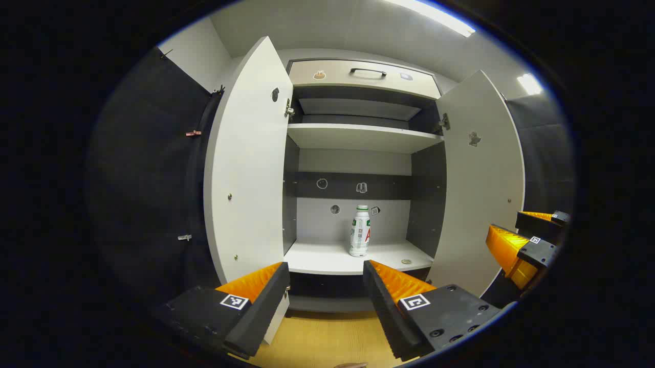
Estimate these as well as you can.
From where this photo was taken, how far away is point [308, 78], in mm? The depth is 425 millimeters.
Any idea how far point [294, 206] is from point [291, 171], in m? I'd say 0.164 meters.
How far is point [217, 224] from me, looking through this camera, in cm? About 16.0 centimeters from the camera.
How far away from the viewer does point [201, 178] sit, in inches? About 31.8 inches.
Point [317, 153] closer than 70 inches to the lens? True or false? True.
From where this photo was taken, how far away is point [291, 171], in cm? The depth is 57.0 centimeters.
